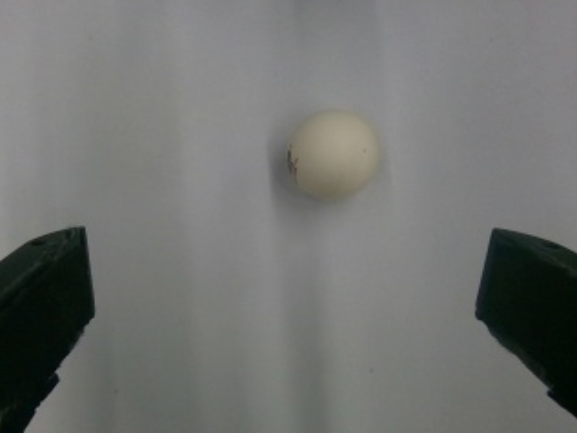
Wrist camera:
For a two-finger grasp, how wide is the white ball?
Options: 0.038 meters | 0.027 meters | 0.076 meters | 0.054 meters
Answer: 0.038 meters
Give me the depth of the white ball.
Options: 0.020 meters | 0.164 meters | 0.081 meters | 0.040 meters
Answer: 0.164 meters
